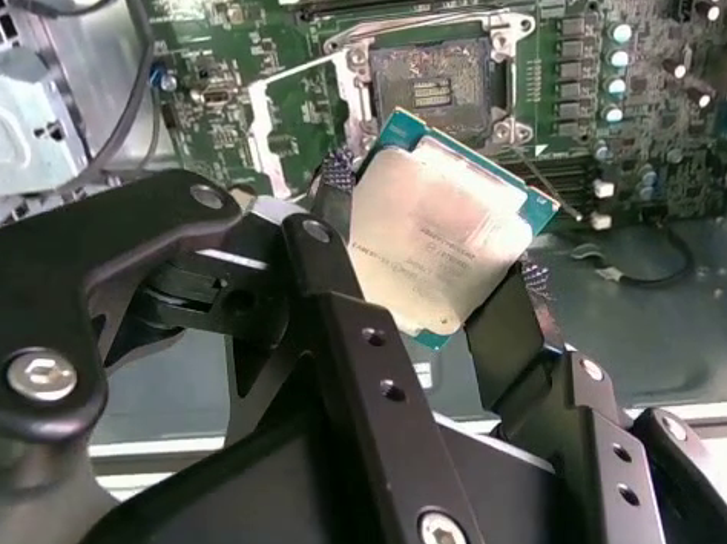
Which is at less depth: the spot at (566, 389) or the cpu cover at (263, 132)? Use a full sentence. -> Looking at the spot at (566, 389) and the cpu cover at (263, 132), the camera sits closer to the spot at (566, 389).
